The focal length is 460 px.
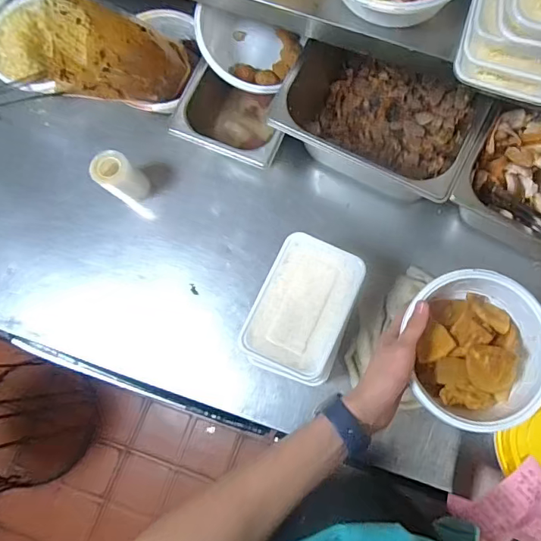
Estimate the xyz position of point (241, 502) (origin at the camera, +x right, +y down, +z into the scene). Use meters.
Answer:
(-0.019, 0.197, 0.428)

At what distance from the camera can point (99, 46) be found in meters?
0.63

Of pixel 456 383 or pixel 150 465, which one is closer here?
pixel 456 383

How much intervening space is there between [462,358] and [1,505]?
1.50m

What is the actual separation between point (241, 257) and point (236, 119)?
0.23 meters

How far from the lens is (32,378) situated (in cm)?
163.8

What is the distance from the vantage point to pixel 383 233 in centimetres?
70.9

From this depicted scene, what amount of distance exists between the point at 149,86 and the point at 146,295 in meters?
0.32

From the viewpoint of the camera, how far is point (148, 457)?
1.51 m

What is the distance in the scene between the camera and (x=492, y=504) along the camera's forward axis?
1.904 feet

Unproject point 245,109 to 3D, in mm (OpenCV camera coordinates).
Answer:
(-34, -268, 765)

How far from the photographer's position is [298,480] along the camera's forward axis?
0.44 metres

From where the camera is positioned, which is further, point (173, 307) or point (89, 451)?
point (89, 451)

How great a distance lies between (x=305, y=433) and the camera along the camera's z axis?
45.3 cm

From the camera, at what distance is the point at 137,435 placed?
1518mm

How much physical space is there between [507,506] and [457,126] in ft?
1.80

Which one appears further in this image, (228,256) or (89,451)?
(89,451)

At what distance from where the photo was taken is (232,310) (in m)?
0.73

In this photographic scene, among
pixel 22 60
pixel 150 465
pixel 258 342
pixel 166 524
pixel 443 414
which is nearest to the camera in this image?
pixel 166 524

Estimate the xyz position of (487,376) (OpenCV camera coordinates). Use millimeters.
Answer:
(237, 114, 476)

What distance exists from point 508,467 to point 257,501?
34.3 centimetres

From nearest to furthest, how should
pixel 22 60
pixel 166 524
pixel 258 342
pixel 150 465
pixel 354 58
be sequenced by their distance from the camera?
1. pixel 166 524
2. pixel 258 342
3. pixel 354 58
4. pixel 22 60
5. pixel 150 465

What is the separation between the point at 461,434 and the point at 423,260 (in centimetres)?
25.8
